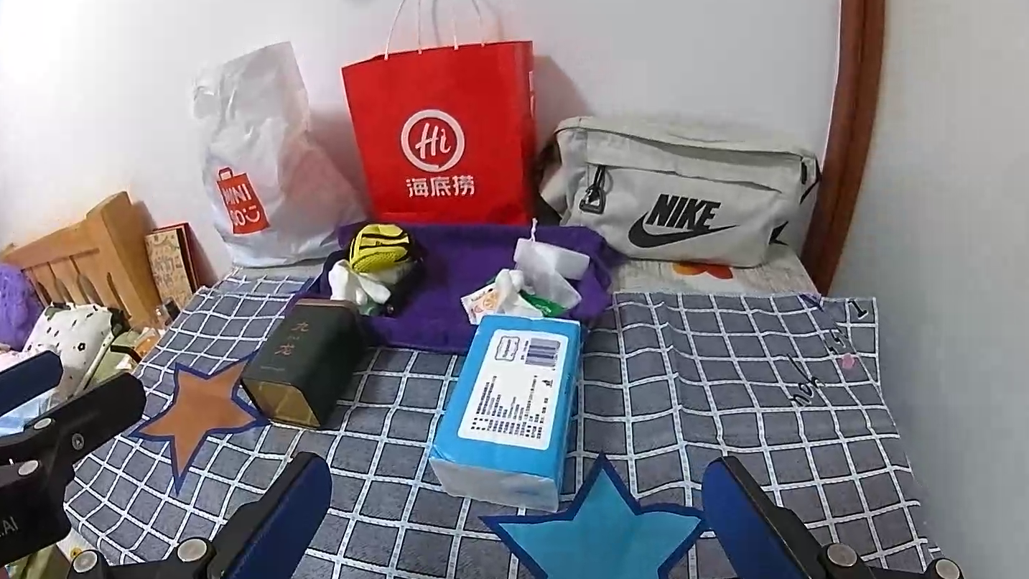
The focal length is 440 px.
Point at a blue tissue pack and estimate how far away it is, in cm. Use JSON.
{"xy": [509, 410], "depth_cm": 31.5}
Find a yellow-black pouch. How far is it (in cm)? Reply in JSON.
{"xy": [383, 248], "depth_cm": 48.4}
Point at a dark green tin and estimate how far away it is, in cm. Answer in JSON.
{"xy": [304, 363], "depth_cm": 35.6}
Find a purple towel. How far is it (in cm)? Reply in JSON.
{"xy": [466, 288], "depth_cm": 52.5}
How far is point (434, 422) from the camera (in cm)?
37.8
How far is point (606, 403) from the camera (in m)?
0.387
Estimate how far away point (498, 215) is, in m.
0.579
